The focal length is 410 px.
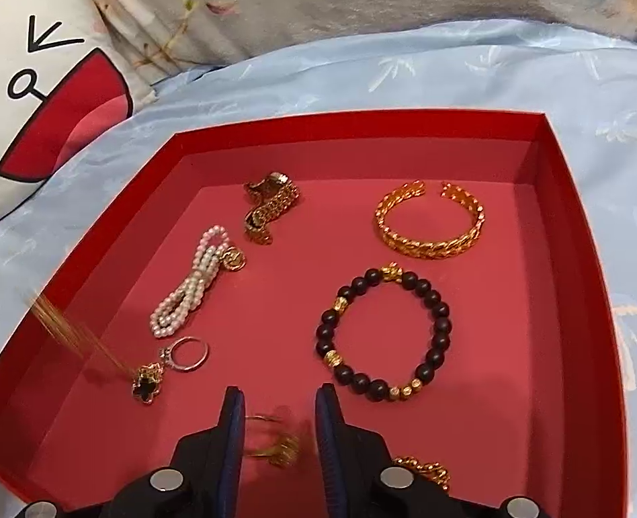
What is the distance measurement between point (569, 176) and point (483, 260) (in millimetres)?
62

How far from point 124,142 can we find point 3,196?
162 millimetres

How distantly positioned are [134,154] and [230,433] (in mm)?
356

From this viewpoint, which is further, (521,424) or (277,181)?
(277,181)

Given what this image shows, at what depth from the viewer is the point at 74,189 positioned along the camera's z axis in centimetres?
37.1

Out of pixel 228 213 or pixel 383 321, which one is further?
pixel 228 213

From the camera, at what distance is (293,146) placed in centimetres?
26.0

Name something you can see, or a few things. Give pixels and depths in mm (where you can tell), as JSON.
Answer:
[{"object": "silver ring", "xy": [188, 354]}, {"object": "pearl bracelet", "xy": [190, 283]}, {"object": "red tray", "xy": [345, 129], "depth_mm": 243}, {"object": "gold watch", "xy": [271, 203], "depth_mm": 248}, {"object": "dark bead bracelet", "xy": [385, 330]}, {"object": "black clover pendant", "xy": [146, 381], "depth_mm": 181}]

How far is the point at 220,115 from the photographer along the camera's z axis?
373mm

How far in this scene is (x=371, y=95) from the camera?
1.065ft

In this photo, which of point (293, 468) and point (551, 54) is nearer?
point (293, 468)

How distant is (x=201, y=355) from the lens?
0.624ft

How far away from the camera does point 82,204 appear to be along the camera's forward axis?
1.127 feet

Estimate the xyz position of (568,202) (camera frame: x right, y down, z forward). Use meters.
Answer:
(0.110, -0.027, 0.158)

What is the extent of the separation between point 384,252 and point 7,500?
0.24 meters

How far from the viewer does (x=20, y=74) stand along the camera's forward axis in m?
0.35

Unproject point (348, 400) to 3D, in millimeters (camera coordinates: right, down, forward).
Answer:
(13, 56, 160)

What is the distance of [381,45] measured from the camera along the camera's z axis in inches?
14.29
